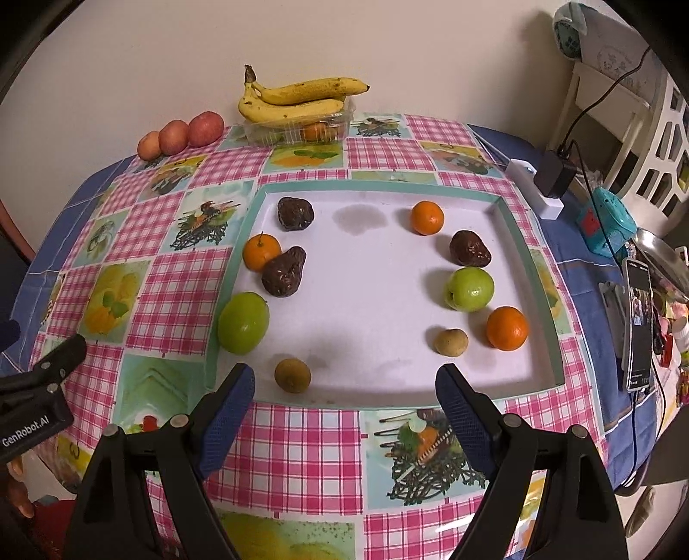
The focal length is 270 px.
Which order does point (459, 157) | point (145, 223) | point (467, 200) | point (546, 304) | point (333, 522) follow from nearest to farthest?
1. point (333, 522)
2. point (546, 304)
3. point (467, 200)
4. point (145, 223)
5. point (459, 157)

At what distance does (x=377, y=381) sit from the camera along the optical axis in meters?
0.195

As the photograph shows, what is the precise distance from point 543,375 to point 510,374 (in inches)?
1.48

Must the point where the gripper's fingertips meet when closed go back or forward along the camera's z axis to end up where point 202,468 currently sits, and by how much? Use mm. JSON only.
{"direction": "back", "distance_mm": 73}

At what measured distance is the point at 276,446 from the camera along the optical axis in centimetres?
16.9

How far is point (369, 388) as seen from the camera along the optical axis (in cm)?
19.2

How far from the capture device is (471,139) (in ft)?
1.316

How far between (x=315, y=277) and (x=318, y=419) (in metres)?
0.125

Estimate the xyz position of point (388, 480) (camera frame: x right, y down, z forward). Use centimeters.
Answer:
(3.2, 13.1, 15.4)

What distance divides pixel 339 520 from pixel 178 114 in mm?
742

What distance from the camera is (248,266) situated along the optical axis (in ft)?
0.758

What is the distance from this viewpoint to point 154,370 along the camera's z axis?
0.647 ft

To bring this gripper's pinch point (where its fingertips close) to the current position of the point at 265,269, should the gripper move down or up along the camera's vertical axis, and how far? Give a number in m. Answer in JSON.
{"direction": "up", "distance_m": 0.059}

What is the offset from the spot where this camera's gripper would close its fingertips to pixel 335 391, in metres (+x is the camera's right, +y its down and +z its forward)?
(-0.007, 0.036, 0.062)

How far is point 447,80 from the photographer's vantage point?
0.374m

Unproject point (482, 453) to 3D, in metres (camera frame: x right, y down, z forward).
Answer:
(0.043, 0.049, 0.063)

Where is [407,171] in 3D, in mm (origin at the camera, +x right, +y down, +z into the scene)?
(86, -167, 320)

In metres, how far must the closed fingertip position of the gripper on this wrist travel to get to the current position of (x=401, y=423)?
0.087

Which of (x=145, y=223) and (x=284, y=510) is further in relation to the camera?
(x=145, y=223)

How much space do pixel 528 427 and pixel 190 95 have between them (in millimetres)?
700

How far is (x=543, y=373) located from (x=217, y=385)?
280 millimetres

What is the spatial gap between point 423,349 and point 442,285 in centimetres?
6.6

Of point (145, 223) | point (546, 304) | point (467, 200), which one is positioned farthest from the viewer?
point (145, 223)

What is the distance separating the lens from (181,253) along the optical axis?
269 mm

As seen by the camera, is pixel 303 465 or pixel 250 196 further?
pixel 250 196

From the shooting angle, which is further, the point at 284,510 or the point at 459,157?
the point at 459,157

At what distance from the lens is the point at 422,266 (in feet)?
0.809
